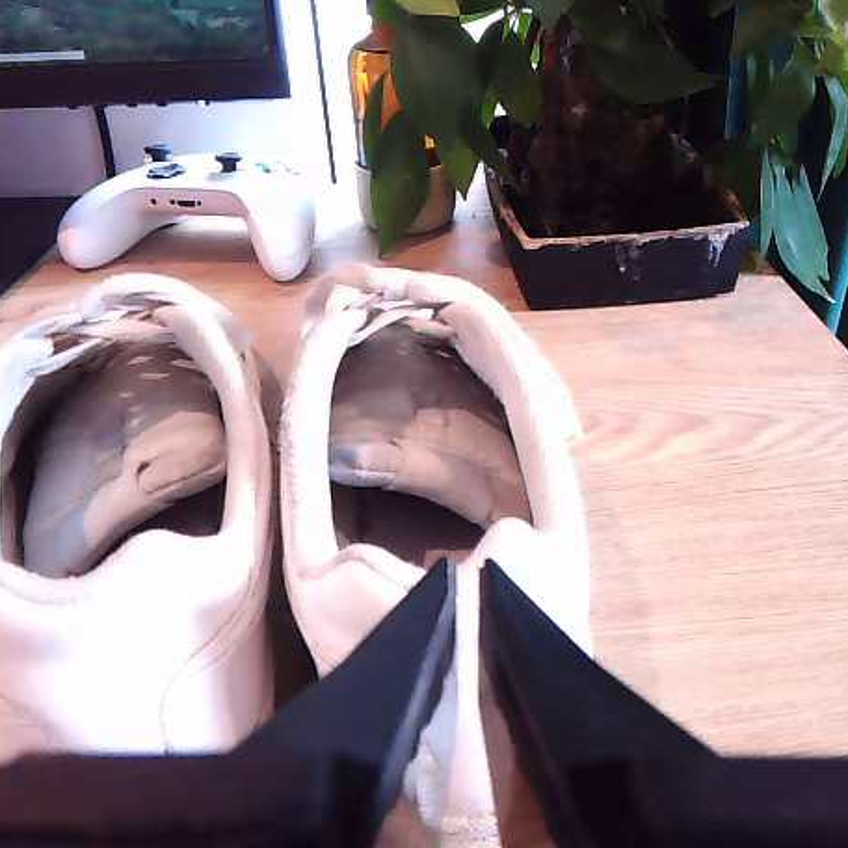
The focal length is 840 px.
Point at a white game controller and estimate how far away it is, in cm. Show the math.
Location: (149, 198)
Opposite edges: (73, 204), (312, 218)
Apparent size = √((312 - 73)² + (218 - 204)²) = 239 px
Real size ≈ 14.5 cm
Distance = focal length × real size / apparent size = 840 × 14.5 / 239 = 51.0 cm
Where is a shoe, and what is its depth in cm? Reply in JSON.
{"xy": [108, 465], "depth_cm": 25.6}
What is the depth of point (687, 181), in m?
0.483
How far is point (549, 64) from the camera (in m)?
0.444
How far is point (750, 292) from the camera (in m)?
0.454
